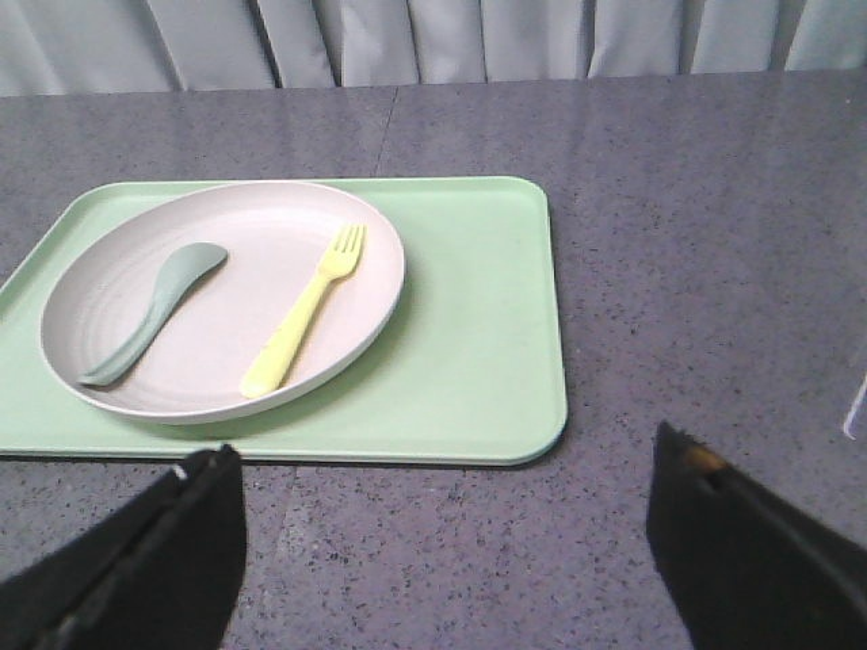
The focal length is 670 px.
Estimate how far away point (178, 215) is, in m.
0.491
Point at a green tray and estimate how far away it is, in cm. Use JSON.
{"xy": [458, 382], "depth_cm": 38.4}
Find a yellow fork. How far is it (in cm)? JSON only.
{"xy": [339, 263], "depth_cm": 46.2}
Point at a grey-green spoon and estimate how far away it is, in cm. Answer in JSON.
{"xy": [187, 264], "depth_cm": 45.5}
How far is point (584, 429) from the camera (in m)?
0.357
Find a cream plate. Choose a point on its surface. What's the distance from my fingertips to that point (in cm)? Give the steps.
Where the fingertips would meet: pixel (446, 492), depth ≈ 11.7 cm
Cream plate: pixel (275, 226), depth ≈ 49.9 cm
Forward = object depth − fingertip depth = 49.9 − 11.7 = 38.2 cm
Right of the fingertips ≈ -11.8 cm
Down from the fingertips ≈ -9.4 cm
Total distance = √(forward² + right² + down²) = √(38.2² + (-11.8)² + (-9.4)²) = 41.1 cm
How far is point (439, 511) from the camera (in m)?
0.328
